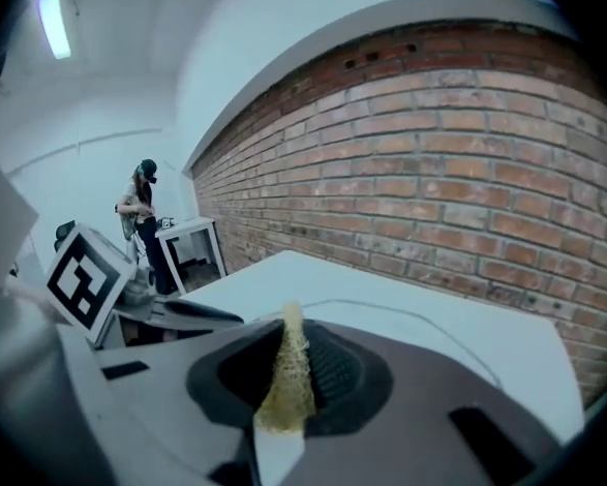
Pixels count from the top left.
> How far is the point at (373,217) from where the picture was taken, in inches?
17.4
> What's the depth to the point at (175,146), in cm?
152.3
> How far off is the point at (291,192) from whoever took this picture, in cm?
63.7
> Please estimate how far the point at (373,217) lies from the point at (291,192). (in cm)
35.3
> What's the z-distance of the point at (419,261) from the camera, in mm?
384
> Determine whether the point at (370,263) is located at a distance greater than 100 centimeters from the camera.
no
